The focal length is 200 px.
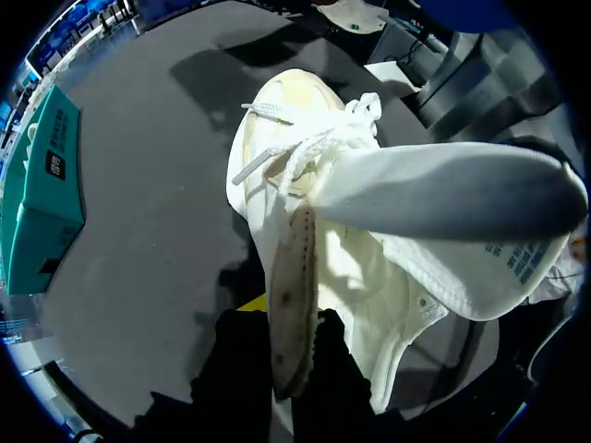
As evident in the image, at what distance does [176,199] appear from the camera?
215 millimetres

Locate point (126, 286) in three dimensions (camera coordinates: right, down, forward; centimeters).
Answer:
(-22.1, 9.0, 18.7)

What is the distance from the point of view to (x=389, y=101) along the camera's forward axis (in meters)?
0.280

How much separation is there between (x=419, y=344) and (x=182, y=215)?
1.316ft

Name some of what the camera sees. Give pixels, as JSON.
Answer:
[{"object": "white tongue", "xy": [444, 194]}, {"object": "laces", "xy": [306, 149]}]

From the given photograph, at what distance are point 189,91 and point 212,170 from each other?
168mm

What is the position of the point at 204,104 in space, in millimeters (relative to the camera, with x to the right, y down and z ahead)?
(-129, -177, 240)

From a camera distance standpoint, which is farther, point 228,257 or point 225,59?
point 225,59

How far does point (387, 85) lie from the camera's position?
0.586 meters

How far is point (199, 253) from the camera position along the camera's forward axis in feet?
0.685

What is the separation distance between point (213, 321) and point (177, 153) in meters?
0.221

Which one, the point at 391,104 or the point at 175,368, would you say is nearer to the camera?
the point at 175,368

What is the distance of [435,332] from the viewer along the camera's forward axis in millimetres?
222

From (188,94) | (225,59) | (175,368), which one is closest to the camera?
(175,368)

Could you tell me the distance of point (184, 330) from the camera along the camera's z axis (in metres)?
0.190

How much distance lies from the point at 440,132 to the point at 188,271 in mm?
749

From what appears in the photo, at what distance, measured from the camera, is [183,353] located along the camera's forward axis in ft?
0.600

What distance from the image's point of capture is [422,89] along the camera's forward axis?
0.487m
